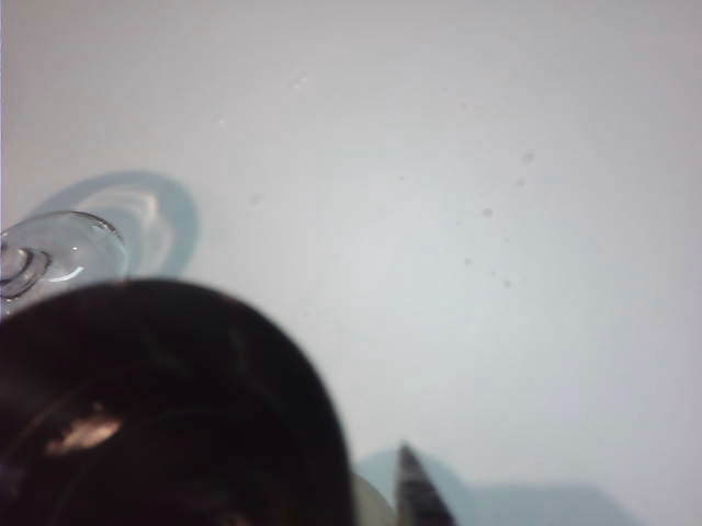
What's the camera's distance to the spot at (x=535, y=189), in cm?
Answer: approx. 20.4 cm
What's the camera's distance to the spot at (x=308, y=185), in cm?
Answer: approx. 21.7 cm
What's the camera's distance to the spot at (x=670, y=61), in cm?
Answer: approx. 23.6 cm
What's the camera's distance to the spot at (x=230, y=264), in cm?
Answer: approx. 19.9 cm
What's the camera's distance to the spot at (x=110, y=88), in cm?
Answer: approx. 26.6 cm
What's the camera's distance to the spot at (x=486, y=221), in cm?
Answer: approx. 19.8 cm
